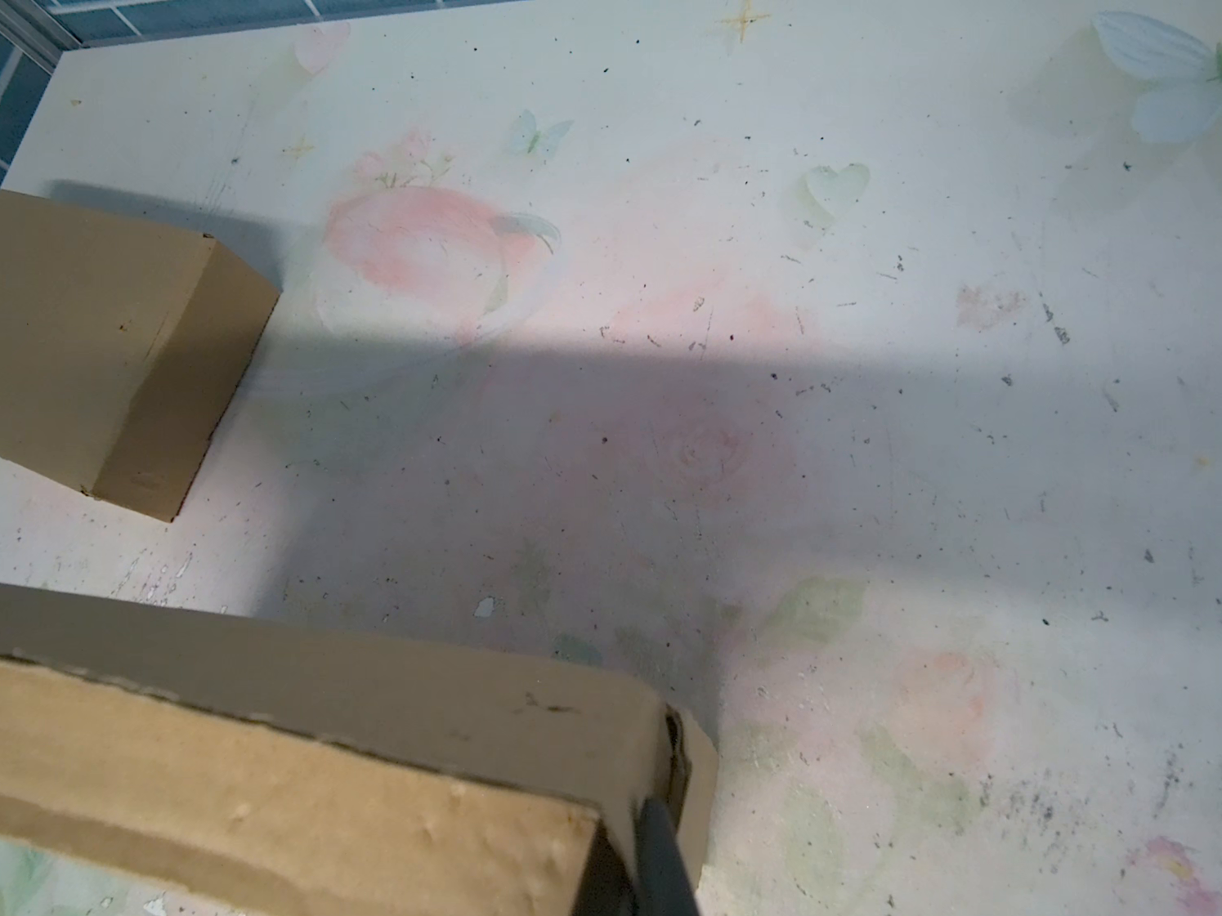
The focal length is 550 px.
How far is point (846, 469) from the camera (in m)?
0.273
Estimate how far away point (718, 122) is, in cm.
33.9
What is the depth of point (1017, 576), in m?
0.246
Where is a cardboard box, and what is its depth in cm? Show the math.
Position in the image: (66, 328)
Opposite edges: (5, 457), (117, 215)
Span in the image = sqrt((117 - 5)^2 + (457 - 215)^2) = 267 px
True span: about 15.9 cm
Distance = focal length * true span / span in the image = 550 * 15.9 / 267 = 32.8 cm
